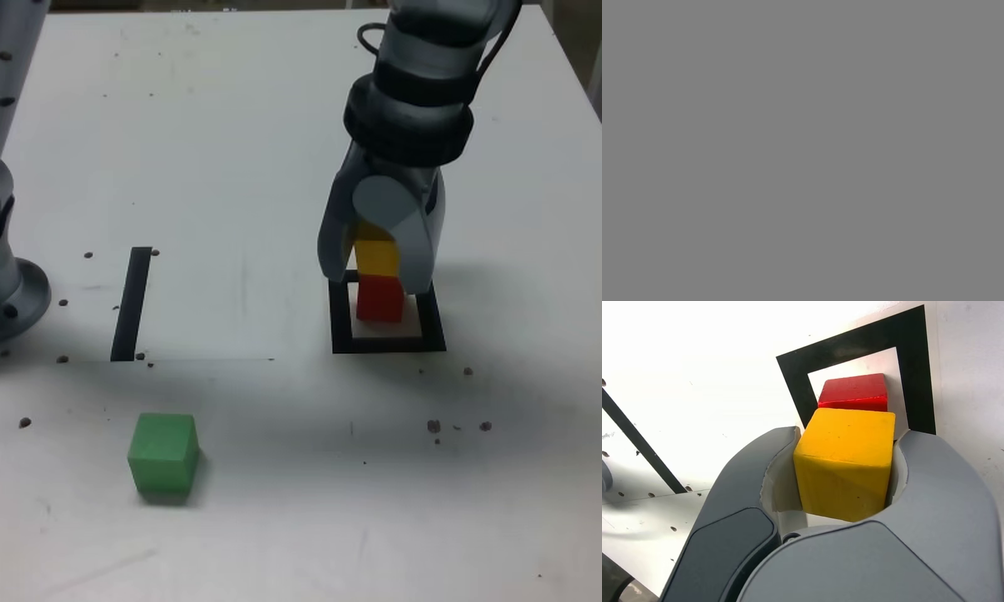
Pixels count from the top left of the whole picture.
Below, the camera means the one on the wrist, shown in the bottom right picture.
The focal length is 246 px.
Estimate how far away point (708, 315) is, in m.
0.169
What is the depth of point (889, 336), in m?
0.154
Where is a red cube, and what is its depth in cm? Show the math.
Position in the image: (853, 393)
Opposite edges: (822, 388), (887, 392)
Apparent span = √((887 − 822)² + (392 − 388)²) = 65 px
Real span ≈ 4.3 cm
Depth = focal length × real span ÷ apparent span = 246 × 4.3 ÷ 65 = 16.3 cm
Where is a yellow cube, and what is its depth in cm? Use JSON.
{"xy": [845, 463], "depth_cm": 9.6}
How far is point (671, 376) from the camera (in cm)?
20.3
